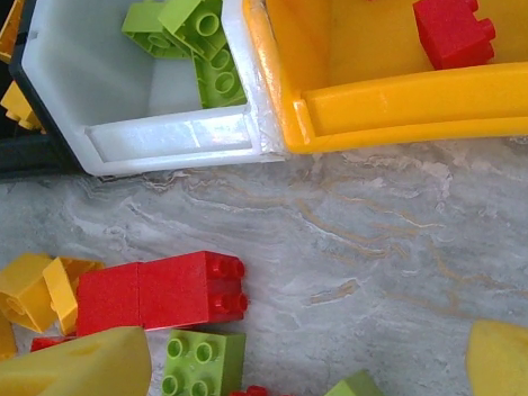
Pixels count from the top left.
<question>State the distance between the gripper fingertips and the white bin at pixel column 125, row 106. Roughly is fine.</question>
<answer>21 cm</answer>
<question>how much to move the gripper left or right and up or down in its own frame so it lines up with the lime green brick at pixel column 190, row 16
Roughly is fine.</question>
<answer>6 cm left, 5 cm up</answer>
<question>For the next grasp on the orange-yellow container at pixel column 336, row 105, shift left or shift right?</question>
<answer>right</answer>
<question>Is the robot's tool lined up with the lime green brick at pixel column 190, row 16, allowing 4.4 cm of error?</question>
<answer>nope</answer>
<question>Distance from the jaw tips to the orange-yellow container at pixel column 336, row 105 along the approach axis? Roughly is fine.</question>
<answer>11 cm</answer>
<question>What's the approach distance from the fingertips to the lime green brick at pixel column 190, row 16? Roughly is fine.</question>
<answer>17 cm</answer>
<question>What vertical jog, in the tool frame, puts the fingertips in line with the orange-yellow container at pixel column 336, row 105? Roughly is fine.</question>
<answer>2 cm up</answer>
